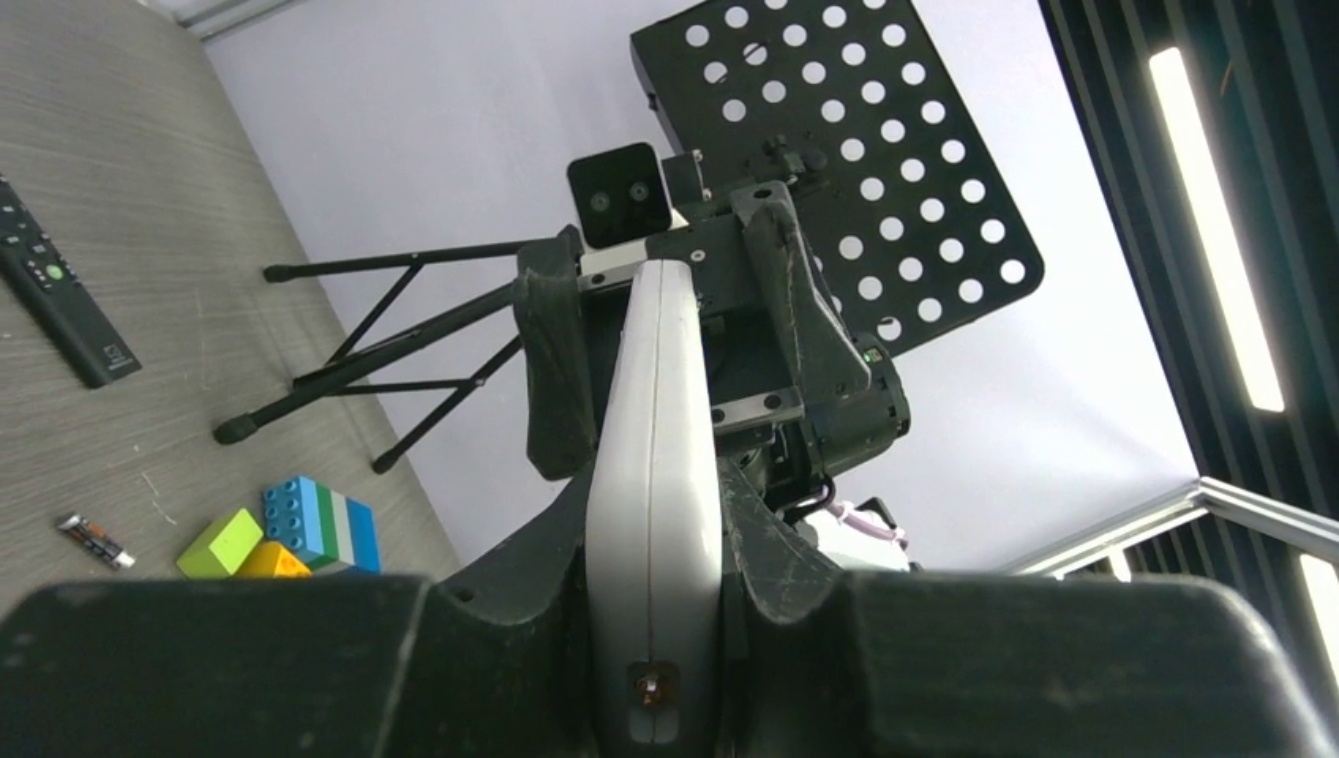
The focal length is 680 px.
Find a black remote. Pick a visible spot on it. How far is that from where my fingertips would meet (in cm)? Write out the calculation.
Where the fingertips would meet: at (654, 465), depth ~ 14.9 cm
Black remote: at (43, 283), depth ~ 40.0 cm
Forward = object depth - fingertip depth = 40.0 - 14.9 = 25.1 cm
Right of the fingertips ~ -36.8 cm
Down from the fingertips ~ -7.6 cm
Distance = sqrt(forward**2 + right**2 + down**2) = sqrt(25.1**2 + (-36.8)**2 + (-7.6)**2) = 45.2 cm
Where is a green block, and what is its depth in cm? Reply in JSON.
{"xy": [225, 544], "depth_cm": 43.8}
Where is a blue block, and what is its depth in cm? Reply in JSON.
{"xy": [360, 514], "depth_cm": 59.7}
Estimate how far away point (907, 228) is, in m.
0.655
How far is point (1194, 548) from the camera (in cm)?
270.6
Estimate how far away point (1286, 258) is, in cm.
198.9
